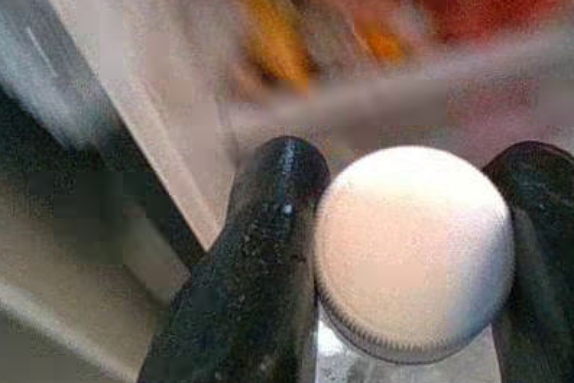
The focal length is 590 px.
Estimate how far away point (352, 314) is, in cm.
7.7
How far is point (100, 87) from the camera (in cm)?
24.8
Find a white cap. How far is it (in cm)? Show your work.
Position in the image: (414, 224)
Endpoints: (413, 146), (413, 362)
Apparent span = 362 - 146 = 216 px
Physical span: about 2.9 cm
Distance = focal length * physical span / apparent span = 590 * 2.9 / 216 = 7.9 cm
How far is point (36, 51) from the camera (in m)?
0.22
